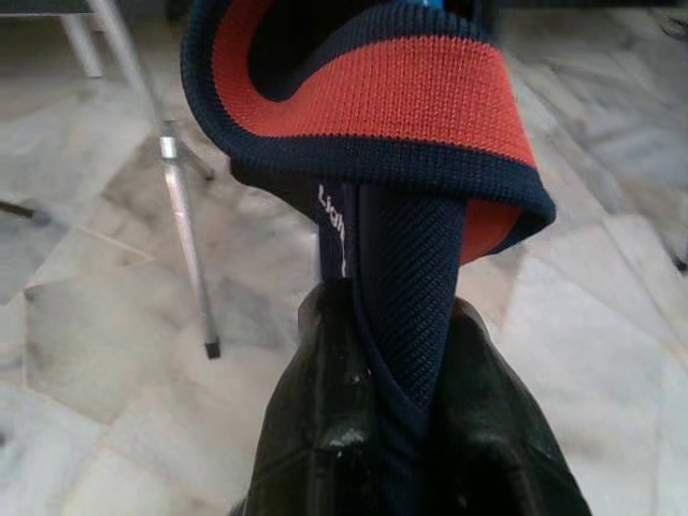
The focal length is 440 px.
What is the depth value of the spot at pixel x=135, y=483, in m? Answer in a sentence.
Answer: Seen from the camera, the spot at pixel x=135, y=483 lies at a depth of 0.69 metres.
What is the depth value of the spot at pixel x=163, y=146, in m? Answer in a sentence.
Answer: Seen from the camera, the spot at pixel x=163, y=146 lies at a depth of 0.66 metres.
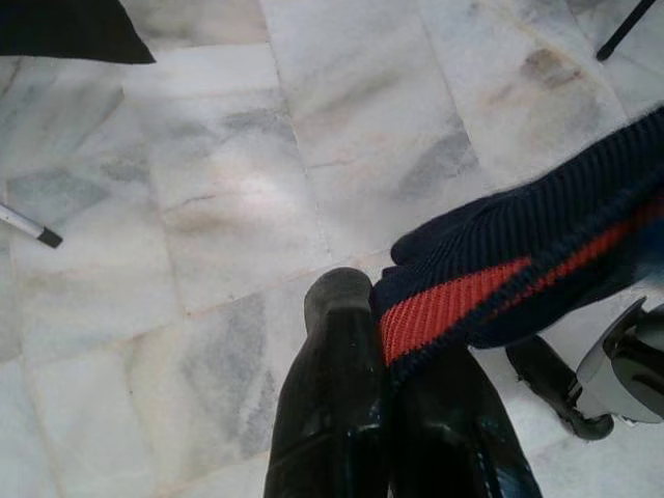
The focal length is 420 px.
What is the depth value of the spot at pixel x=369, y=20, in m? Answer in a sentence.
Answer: Seen from the camera, the spot at pixel x=369, y=20 lies at a depth of 0.90 metres.
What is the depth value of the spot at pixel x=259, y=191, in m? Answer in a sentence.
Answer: Seen from the camera, the spot at pixel x=259, y=191 lies at a depth of 0.79 metres.
